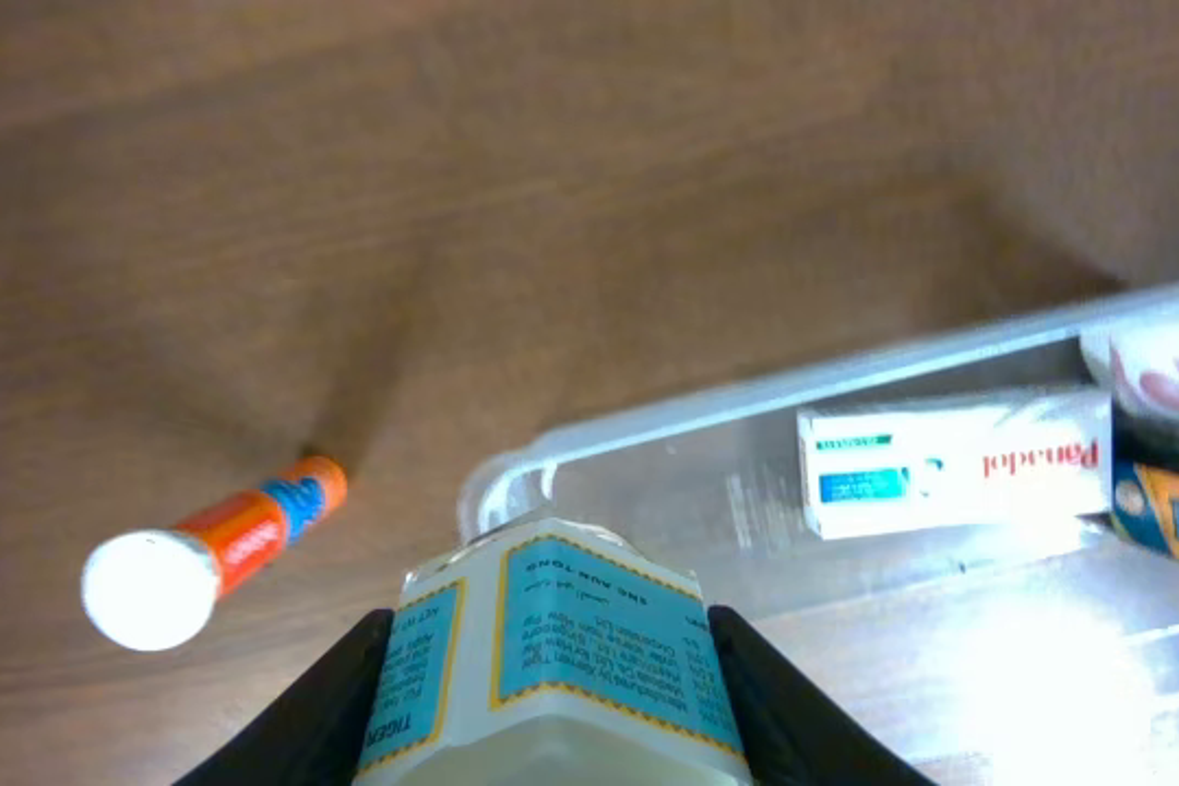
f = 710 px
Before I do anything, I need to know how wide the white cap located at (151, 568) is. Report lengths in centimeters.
It measures about 3.7 cm.
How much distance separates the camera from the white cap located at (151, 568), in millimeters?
Around 195 mm.
